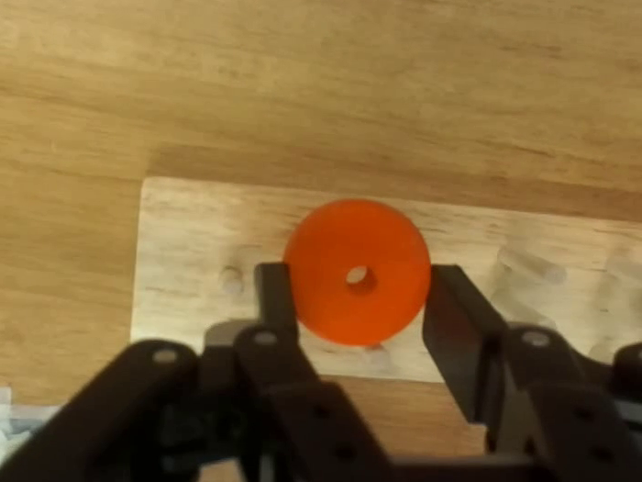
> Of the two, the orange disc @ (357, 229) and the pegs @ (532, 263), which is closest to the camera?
The orange disc
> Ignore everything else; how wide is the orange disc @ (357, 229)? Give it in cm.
3.6 centimetres
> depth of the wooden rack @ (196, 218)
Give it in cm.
18.7 centimetres
